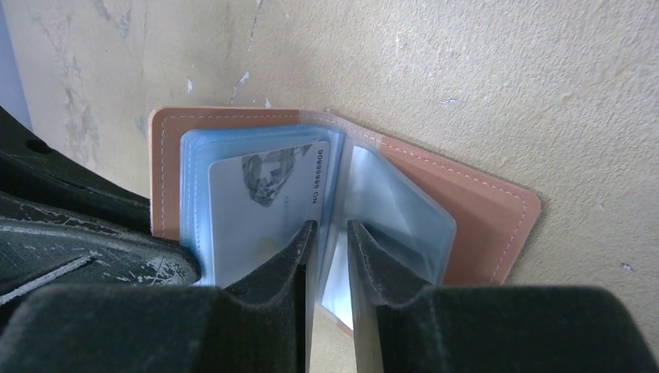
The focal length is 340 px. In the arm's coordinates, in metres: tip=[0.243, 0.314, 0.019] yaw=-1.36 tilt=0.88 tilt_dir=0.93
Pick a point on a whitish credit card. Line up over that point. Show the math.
Whitish credit card: pixel (266, 186)
Going straight down, the gripper lands at: (341, 222)
Error right in the image: about -0.008 m
Error up in the image: about 0.023 m
Image right, in the arm's axes = (cos(yaw), sin(yaw)) = (cos(-1.36), sin(-1.36)) = (0.209, -0.978)
Image up, in the arm's axes = (-sin(yaw), cos(yaw)) = (0.978, 0.209)
Move = error right * image right + error up * image up = -0.008 * (0.209, -0.978) + 0.023 * (0.978, 0.209) = (0.021, 0.013) m
Goal = tip + move = (0.243, 0.314) + (0.021, 0.013) = (0.264, 0.327) m
Distance to move = sqrt(0.021^2 + 0.013^2) = 0.025 m
Lined up to begin with (within 0.02 m)? 0.025 >= 0.02, so no
